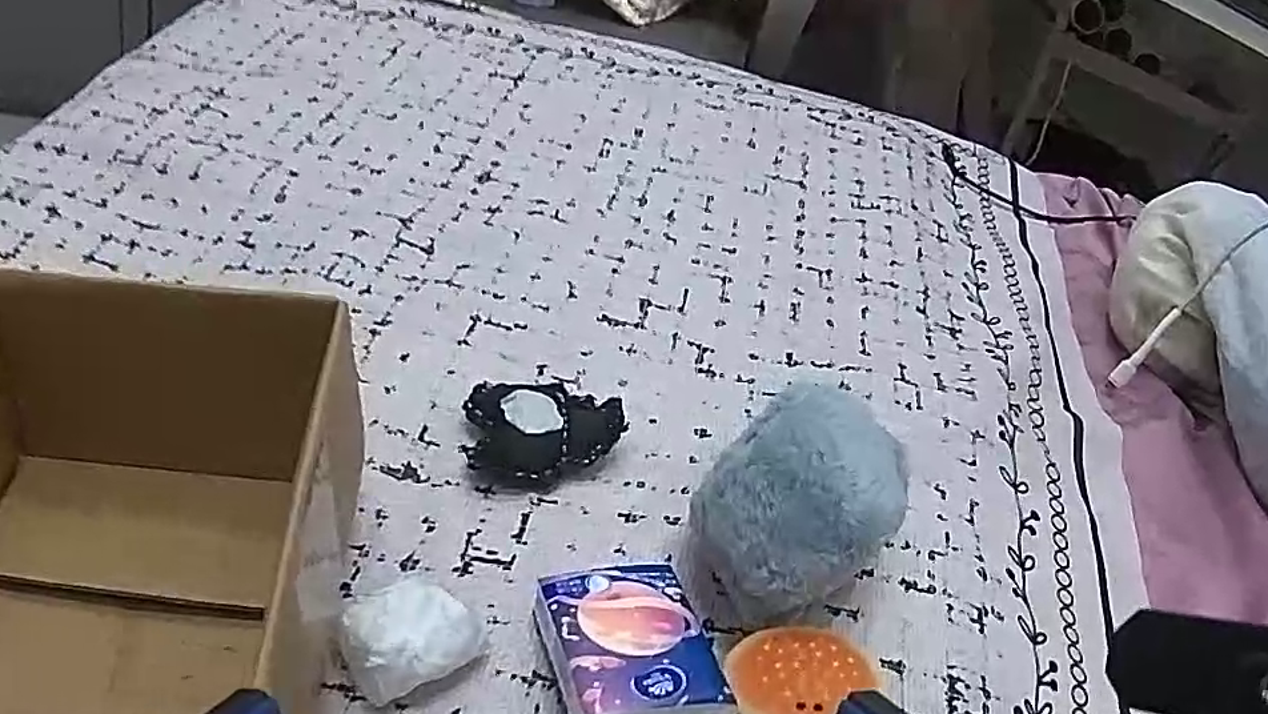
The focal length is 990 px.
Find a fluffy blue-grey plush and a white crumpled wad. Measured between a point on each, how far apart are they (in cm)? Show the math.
Fluffy blue-grey plush: at (791, 506), depth ≈ 31.9 cm
White crumpled wad: at (412, 637), depth ≈ 31.4 cm
Offset in the image plane ≈ 13.0 cm
Depth offset = 31.9 - 31.4 = 0.5 cm
Straight-line distance = √(offset in the image plane² + depth offset²) = √(13.0² + 0.5²) = 13.0 cm
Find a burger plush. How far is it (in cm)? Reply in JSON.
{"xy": [805, 693], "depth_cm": 30.8}
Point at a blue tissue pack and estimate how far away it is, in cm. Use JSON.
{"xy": [630, 657], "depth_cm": 30.9}
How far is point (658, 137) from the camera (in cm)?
64.5
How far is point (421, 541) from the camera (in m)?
0.38
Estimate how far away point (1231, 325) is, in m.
0.48
